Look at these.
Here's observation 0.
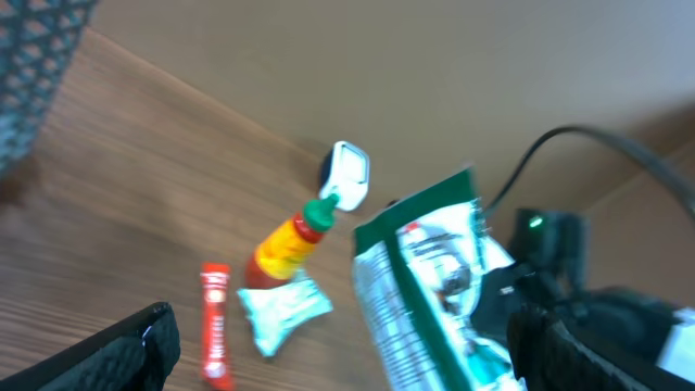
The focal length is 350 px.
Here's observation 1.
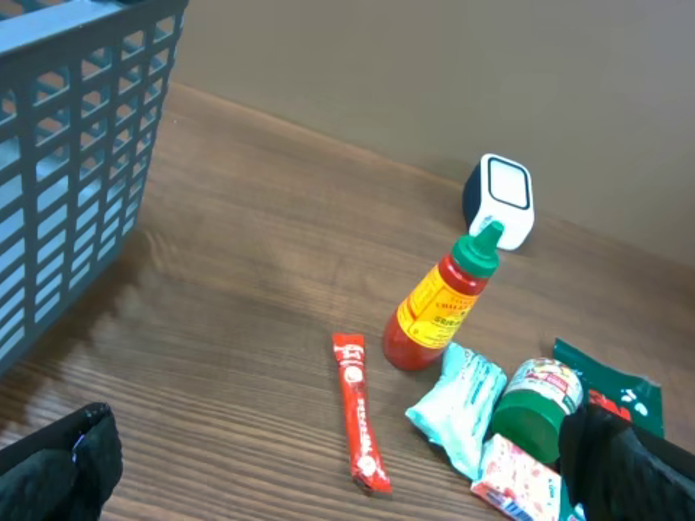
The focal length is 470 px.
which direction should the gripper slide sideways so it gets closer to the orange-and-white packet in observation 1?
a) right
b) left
a
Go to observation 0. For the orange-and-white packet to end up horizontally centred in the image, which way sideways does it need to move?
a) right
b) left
a
